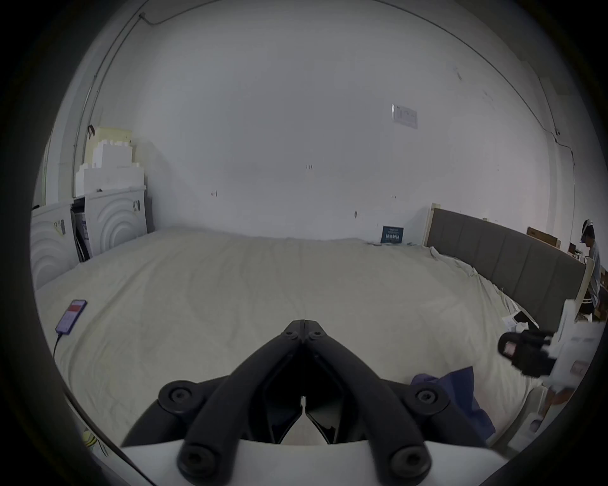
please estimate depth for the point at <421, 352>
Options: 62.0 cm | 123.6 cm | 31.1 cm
31.1 cm
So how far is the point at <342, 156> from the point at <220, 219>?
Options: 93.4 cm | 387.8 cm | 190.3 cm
93.4 cm
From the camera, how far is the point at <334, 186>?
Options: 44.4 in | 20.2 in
44.4 in
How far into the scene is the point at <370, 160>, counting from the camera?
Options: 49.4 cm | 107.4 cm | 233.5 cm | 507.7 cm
107.4 cm
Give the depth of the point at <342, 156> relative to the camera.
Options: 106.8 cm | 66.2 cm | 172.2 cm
106.8 cm
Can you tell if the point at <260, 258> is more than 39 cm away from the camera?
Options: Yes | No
Yes
